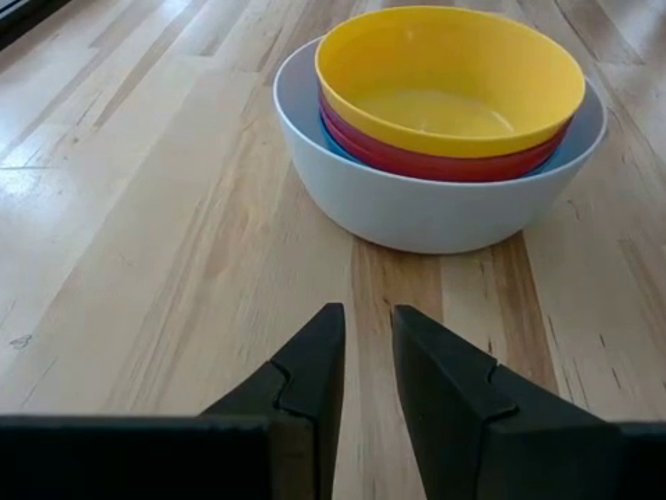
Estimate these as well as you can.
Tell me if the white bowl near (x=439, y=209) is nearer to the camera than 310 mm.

Yes

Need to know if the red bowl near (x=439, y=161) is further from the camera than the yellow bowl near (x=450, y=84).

No

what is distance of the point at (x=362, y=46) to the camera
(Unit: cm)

About 23.6 cm

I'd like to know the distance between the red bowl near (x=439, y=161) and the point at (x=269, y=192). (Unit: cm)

About 11.4 cm

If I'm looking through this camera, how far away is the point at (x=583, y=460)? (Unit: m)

About 0.040 m

